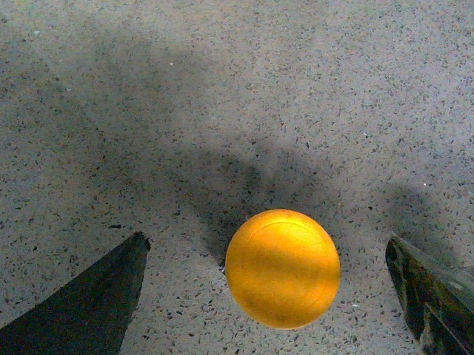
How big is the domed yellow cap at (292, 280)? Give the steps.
Physical size: about 3.7 cm
Edge pixels: (243, 223), (321, 314)
Apparent size = sqrt((321 - 243)^2 + (314 - 223)^2) = 120 px
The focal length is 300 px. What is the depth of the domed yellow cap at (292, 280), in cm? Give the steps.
Depth = focal length * physical size / apparent size = 300 * 3.7 / 120 = 9.2 cm
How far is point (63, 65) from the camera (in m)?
0.210
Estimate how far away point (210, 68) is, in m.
0.216
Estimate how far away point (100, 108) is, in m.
0.199
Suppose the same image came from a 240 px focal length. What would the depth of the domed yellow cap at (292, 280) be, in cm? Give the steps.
Depth = focal length * physical size / apparent size = 240 * 3.7 / 120 = 7.4 cm
